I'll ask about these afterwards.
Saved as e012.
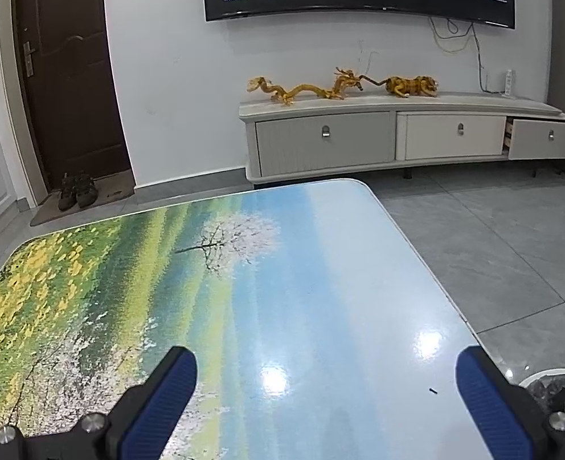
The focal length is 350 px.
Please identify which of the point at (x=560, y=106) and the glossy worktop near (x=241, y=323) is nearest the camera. The glossy worktop near (x=241, y=323) sits closer.
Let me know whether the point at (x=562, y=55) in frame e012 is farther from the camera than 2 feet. Yes.
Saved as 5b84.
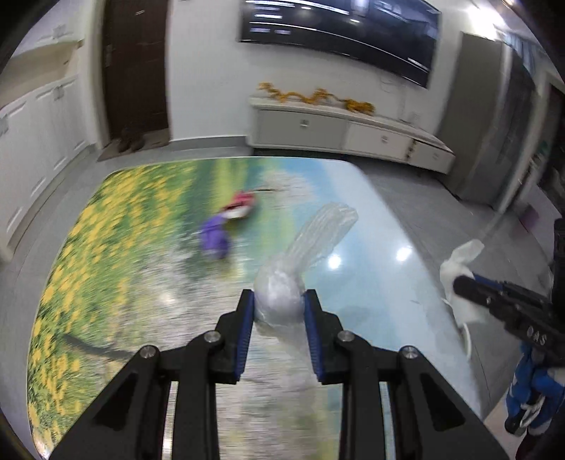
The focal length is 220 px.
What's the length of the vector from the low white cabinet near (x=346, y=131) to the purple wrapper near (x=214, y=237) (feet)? Straight line: 4.6 feet.
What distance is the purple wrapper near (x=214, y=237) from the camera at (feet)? 0.8 feet.
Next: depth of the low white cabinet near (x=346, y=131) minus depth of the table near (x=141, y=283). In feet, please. It's 3.5 feet farther away.
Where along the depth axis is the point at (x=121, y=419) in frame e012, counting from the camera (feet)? About 0.2 feet.
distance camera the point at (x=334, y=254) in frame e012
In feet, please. It's 1.2 feet away.
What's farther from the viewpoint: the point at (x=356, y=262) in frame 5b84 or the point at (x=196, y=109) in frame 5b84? The point at (x=196, y=109) in frame 5b84, by depth.
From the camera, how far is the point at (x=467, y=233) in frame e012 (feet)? The depth is 3.8 feet.
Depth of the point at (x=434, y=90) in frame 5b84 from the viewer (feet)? About 4.2 feet from the camera.
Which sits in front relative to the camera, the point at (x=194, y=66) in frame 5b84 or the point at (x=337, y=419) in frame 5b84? The point at (x=337, y=419) in frame 5b84, it seems.
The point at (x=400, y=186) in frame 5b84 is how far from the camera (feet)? Depth: 4.8 feet.
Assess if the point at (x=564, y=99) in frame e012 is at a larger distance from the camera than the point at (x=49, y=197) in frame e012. No.
